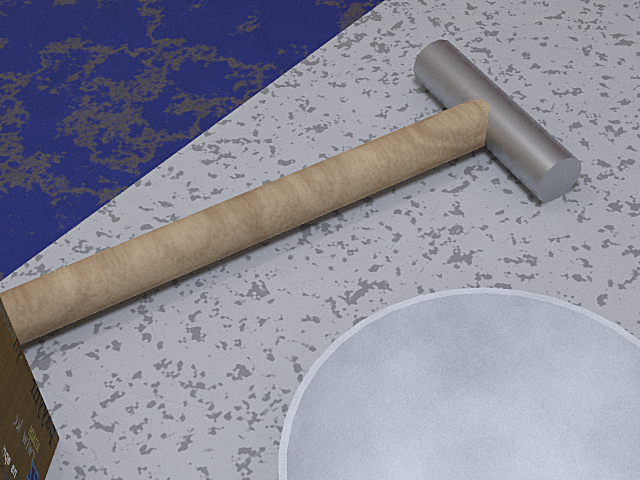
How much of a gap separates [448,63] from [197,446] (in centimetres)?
24.6

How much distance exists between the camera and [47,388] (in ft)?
1.466

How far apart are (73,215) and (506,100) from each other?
1.154 m

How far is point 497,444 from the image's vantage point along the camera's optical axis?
415mm

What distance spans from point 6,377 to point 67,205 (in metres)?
1.255

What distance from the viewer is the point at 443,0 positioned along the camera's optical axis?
62.9 cm

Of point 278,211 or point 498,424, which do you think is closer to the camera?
point 498,424

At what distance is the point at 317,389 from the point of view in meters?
0.397

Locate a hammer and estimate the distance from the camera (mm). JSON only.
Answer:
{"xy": [308, 196], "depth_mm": 489}

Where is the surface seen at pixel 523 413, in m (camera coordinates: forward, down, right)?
(0.422, 0.071, 0.083)

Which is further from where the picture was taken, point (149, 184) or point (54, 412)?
point (149, 184)

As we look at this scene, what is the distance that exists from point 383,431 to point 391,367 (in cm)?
2.6

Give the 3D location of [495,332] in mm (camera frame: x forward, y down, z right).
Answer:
(425, 38, 72)

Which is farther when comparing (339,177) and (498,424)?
(339,177)

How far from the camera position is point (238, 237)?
18.87 inches

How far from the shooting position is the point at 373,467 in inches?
15.99

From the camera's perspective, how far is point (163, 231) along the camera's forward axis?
1.550 feet

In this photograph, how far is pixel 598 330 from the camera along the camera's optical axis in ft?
1.340
